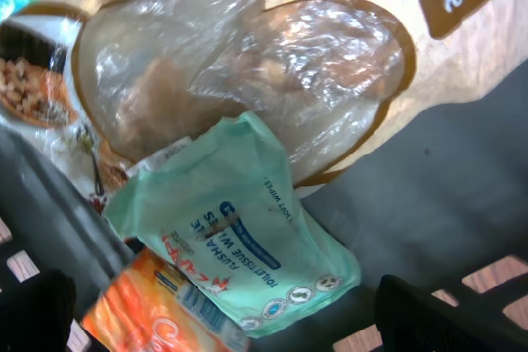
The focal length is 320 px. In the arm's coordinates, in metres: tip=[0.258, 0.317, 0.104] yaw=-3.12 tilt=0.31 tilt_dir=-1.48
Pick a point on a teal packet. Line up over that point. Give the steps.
Teal packet: at (212, 210)
Spot straight below the gripper: (220, 252)
Gap right in the picture ~ -0.003 m
Gap up in the picture ~ 0.018 m
Picture right, in the arm's axes = (cos(yaw), sin(yaw)) = (cos(-3.12), sin(-3.12)) = (-1.000, -0.022)
Picture up, in the arm's axes = (-sin(yaw), cos(yaw)) = (0.022, -1.000)
Move = gap right * picture right + gap up * picture up = -0.003 * (-1.000, -0.022) + 0.018 * (0.022, -1.000) = (0.003, -0.018) m
Goal = tip + move = (0.258, 0.317) + (0.003, -0.018) = (0.261, 0.299) m
Distance to move = sqrt(0.003**2 + (-0.018)**2) = 0.018 m
Already lined up (within 0.02 m)? 0.018 < 0.02, so yes
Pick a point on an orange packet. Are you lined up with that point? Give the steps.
Orange packet: at (154, 314)
Spot straight below the gripper: (220, 252)
Gap right in the picture ~ -0.031 m
Gap up in the picture ~ -0.037 m
Picture right, in the arm's axes = (cos(yaw), sin(yaw)) = (cos(-3.12), sin(-3.12)) = (-1.000, -0.022)
Picture up, in the arm's axes = (-sin(yaw), cos(yaw)) = (0.022, -1.000)
Move = gap right * picture right + gap up * picture up = -0.031 * (-1.000, -0.022) + (-0.037) * (0.022, -1.000) = (0.030, 0.038) m
Goal = tip + move = (0.258, 0.317) + (0.030, 0.038) = (0.288, 0.355) m
Distance to move = sqrt(0.030**2 + 0.038**2) = 0.048 m
Lined up (within 0.02 m)? 0.048 >= 0.02, so no
